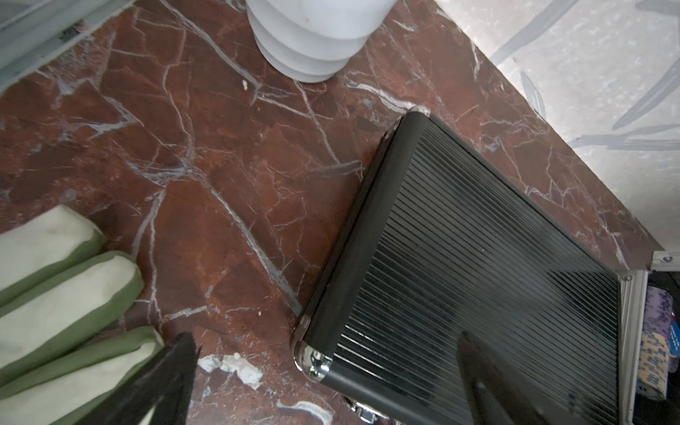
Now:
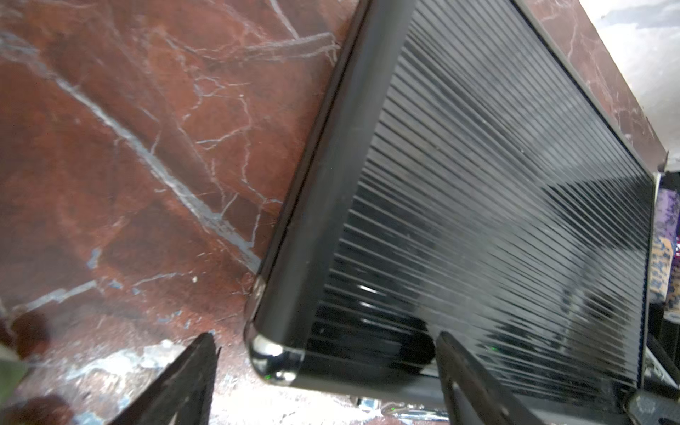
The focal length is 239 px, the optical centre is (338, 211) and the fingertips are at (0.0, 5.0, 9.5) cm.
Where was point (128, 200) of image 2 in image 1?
[232, 258]
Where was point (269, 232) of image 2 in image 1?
[308, 287]
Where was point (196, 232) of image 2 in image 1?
[265, 282]
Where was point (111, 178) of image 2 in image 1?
[226, 244]
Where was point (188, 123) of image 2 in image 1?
[270, 214]
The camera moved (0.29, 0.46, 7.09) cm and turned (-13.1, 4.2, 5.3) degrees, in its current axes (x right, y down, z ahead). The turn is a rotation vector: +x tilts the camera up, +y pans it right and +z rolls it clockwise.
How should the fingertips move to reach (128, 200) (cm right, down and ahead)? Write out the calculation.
In image 1: (232, 258)
Lens distortion: small
With the camera's turn undone = (232, 258) rotated by (13.1, -4.2, -5.3) degrees = (215, 214)
Shift in x = 215 - 128 = 87 px
Pixels from centre = 215 - 338 = -123 px
Depth = (focal length * move right - pixels from centre * move ahead) / shift = (239 * 0.29 - (-123) * 7.09) / 87 = (69.31 - (-872.07)) / 87 = 941.38 / 87 = 10.8 cm
Right of the camera = (x - centre x) * depth / focal length = (128 - 338) * 10.8 / 239 = -9.5 cm
Down from the camera = (y - centre y) * depth / focal length = (200 - 211) * 10.8 / 239 = -0.5 cm
From the fingertips = (right, down, depth) - fingertips = (-9.5, -0.5, 10.8) - (0.0, 5.0, 9.5) = (-9.5, -5.5, 1.3) cm
Between the fingers? no
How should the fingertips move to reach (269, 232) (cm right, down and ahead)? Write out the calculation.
In image 1: (308, 287)
Lens distortion: small
With the camera's turn undone = (308, 287) rotated by (13.1, -4.2, -5.3) degrees = (296, 234)
Shift in x = 296 - 269 = 27 px
Pixels from centre = 296 - 338 = -42 px
Depth = (focal length * move right - pixels from centre * move ahead) / shift = (239 * 0.29 - (-42) * 7.09) / 27 = (69.31 - (-297.78)) / 27 = 367.09 / 27 = 13.6 cm
Right of the camera = (x - centre x) * depth / focal length = (269 - 338) * 13.6 / 239 = -3.9 cm
Down from the camera = (y - centre y) * depth / focal length = (232 - 211) * 13.6 / 239 = 1.2 cm
From the fingertips = (right, down, depth) - fingertips = (-3.9, 1.2, 13.6) - (0.0, 5.0, 9.5) = (-3.9, -3.8, 4.1) cm
Between the fingers? no
